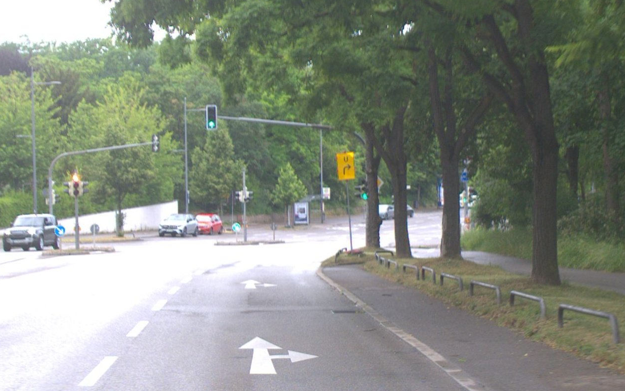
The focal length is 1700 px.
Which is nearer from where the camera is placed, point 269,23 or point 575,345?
point 575,345

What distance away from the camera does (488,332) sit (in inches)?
893

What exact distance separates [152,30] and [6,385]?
1051 cm

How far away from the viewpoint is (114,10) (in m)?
26.1

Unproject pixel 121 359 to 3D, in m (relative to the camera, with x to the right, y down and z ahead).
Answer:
(-2.08, 1.78, 18.53)

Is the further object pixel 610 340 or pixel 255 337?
pixel 255 337

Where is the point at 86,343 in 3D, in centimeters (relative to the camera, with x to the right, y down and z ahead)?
(-282, 183, 2114)

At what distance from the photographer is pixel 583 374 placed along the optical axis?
646 inches

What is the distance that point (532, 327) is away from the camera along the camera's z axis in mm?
21469

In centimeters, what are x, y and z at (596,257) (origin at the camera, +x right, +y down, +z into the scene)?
(736, 161, 4439)

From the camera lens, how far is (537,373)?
1660 centimetres

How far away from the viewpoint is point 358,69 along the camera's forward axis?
131 feet

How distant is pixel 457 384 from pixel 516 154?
178ft

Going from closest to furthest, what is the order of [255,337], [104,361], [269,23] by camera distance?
[104,361]
[255,337]
[269,23]

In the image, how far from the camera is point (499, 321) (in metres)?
23.5

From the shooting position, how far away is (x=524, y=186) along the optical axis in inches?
2342

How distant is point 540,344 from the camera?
66.0 feet

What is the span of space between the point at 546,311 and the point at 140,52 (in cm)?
1010

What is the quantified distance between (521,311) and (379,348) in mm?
4225

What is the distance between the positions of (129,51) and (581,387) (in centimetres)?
1618

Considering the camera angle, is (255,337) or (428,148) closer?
(255,337)

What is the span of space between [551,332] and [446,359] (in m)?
2.51

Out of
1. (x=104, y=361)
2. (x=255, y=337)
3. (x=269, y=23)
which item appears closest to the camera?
(x=104, y=361)
